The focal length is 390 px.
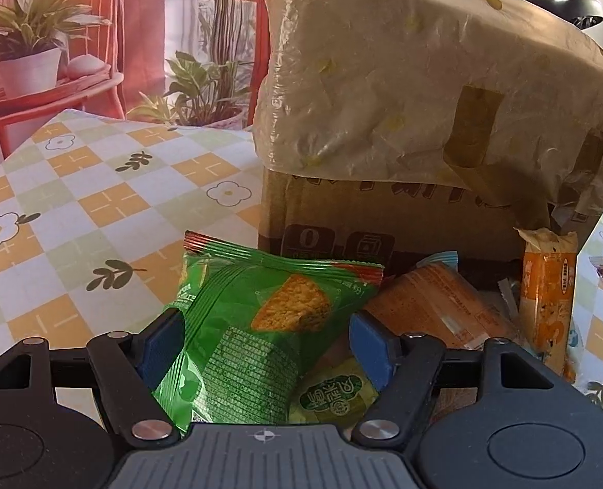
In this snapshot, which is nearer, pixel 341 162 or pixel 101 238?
pixel 341 162

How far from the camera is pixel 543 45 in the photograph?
0.169 meters

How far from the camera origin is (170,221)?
329mm

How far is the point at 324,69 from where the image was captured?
193 millimetres

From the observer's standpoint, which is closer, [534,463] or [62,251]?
[534,463]

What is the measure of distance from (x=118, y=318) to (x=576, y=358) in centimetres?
37.0

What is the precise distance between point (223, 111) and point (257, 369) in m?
0.984

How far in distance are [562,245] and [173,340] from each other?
9.94 inches

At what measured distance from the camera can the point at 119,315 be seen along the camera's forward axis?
0.814 feet

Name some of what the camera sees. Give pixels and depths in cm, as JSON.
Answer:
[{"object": "brown wrapped cake", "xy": [437, 304], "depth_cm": 23.1}, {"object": "orange biscuit packet", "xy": [549, 289], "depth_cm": 22.6}, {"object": "small pale green packet", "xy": [335, 395], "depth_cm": 21.2}, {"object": "green snack packet", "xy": [257, 340], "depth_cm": 16.9}, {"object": "tabletop", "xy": [65, 206], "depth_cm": 32.2}, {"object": "cardboard box", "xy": [375, 206], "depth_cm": 25.5}]

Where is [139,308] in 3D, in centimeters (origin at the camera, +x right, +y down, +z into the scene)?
(-11.5, 4.7, 25.7)

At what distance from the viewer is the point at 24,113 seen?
0.596 m

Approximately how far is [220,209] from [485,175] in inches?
9.06

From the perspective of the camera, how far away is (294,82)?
0.199 m

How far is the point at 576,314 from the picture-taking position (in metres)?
0.306

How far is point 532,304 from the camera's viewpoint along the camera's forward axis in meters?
0.232

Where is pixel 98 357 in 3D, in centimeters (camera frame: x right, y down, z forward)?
(-4.9, 2.9, 8.3)

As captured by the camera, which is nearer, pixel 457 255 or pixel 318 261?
pixel 318 261
